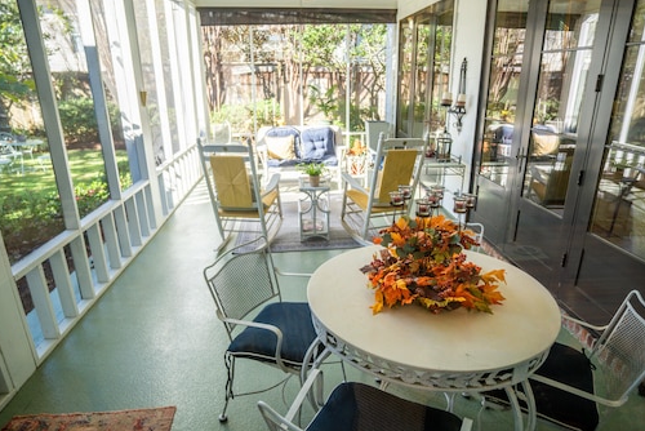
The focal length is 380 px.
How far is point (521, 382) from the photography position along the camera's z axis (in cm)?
121

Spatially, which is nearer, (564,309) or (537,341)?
(537,341)

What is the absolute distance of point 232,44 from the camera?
239 inches

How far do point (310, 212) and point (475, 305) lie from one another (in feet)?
9.72

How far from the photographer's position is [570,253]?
88.9 inches

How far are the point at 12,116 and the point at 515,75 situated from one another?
10.5ft

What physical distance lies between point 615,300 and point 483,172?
63.4 inches

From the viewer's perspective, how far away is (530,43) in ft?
8.46

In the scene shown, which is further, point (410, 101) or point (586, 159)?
point (410, 101)

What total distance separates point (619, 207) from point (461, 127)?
1905mm

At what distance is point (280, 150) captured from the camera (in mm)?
5484

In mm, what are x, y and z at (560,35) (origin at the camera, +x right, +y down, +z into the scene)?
(1504, -1136, 2321)

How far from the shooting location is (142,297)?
274 cm

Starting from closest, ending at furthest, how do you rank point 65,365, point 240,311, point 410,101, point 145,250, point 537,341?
point 537,341 < point 240,311 < point 65,365 < point 145,250 < point 410,101

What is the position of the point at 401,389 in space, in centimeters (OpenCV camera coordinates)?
(40, 87, 190)

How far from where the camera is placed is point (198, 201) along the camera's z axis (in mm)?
4761

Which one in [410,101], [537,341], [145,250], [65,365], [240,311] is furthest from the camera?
[410,101]

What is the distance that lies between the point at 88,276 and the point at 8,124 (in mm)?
1033

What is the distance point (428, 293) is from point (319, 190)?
95.2 inches

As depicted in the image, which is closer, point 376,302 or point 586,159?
point 376,302

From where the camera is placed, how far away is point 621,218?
6.27ft

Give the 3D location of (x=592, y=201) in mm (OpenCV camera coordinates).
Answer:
(1533, -77, 2082)

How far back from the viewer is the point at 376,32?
6.05 m
